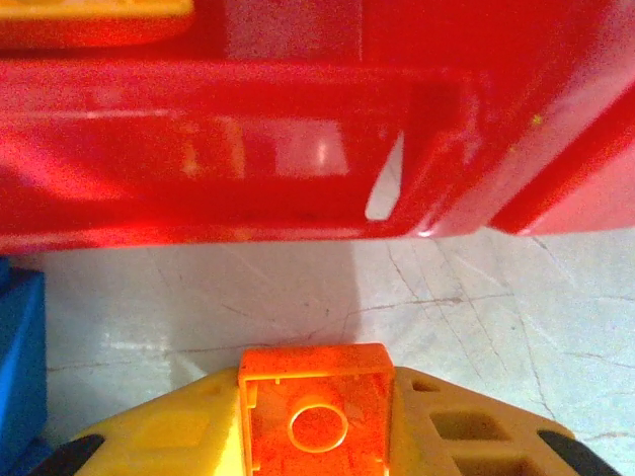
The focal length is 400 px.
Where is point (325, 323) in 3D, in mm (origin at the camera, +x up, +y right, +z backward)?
(-20, 2, -94)

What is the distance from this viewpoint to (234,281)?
3.47 inches

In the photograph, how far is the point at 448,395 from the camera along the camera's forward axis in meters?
0.075

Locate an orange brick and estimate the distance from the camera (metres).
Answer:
(316, 403), 0.082 metres

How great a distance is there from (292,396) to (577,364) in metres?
0.077

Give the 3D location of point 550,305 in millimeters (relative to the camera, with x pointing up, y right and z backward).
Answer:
(-17, 58, -99)

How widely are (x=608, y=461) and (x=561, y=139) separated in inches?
4.91

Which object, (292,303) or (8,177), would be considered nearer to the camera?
(8,177)

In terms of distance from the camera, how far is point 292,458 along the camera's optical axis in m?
0.085

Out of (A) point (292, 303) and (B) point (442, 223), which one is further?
(A) point (292, 303)

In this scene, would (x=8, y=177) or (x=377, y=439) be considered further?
(x=377, y=439)

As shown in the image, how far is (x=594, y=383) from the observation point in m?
0.108

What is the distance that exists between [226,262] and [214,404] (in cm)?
2.9

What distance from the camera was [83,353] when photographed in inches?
3.48

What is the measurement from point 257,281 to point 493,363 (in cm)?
6.4

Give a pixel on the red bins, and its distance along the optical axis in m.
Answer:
(296,149), 0.042 m

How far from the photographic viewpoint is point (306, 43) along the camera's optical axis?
7.6 centimetres

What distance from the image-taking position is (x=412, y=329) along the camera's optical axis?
97 mm

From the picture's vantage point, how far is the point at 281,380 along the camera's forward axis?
84 mm
